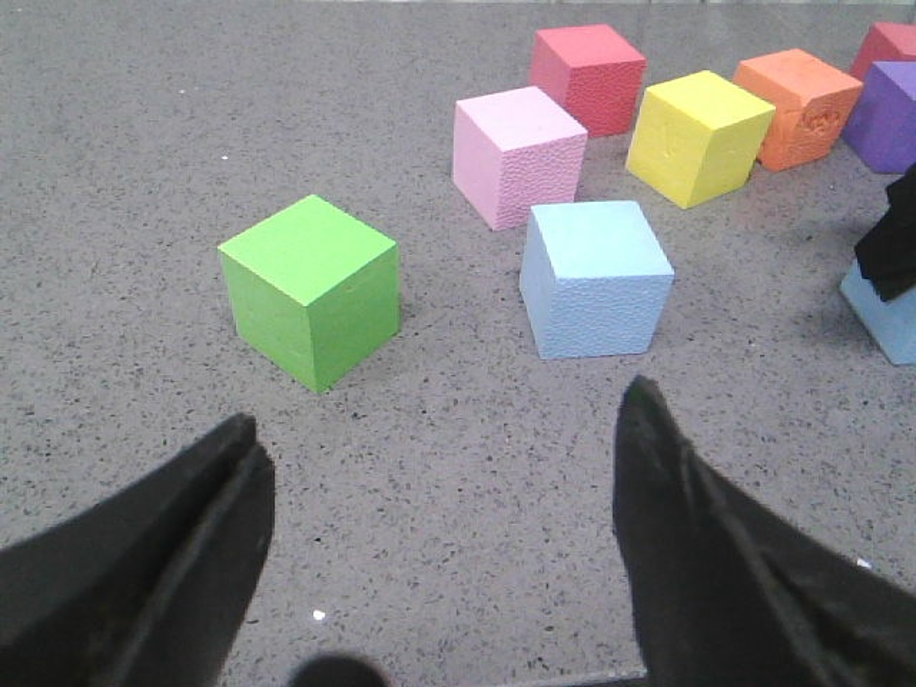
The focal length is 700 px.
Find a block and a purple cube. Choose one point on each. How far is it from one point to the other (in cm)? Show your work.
Block: pixel (309, 272), depth ~ 32.0 cm
Purple cube: pixel (879, 132), depth ~ 51.6 cm
Gap across the image ~ 39.1 cm
Depth gap = 51.6 - 32.0 = 19.6 cm
Straight-line distance = sqrt(gap across the image**2 + depth gap**2) = sqrt(39.1**2 + 19.6**2) = 43.7 cm
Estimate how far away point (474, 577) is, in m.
0.29
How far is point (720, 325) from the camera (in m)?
0.40
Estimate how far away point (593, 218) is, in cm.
36.6
